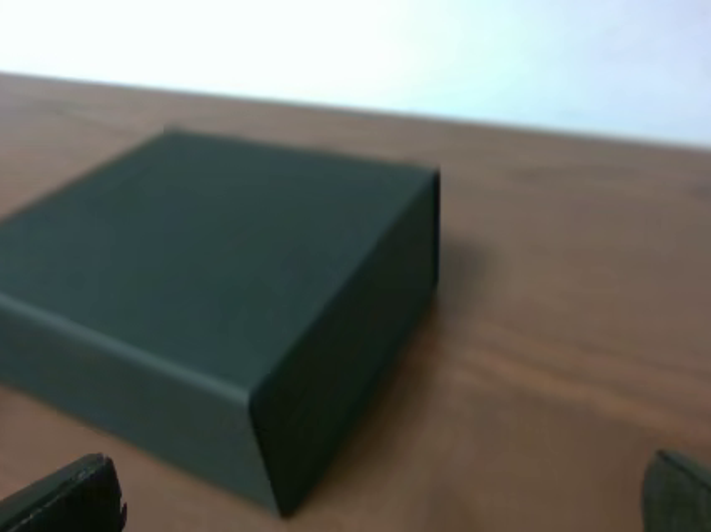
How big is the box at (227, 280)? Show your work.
True size ≈ 21.0 cm
Edge pixels: (48, 195), (391, 359)
Apparent size = √((391 − 48)² + (359 − 195)²) = 380 px
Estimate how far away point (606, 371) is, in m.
0.287
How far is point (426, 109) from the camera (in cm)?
59.6
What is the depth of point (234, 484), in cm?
23.2
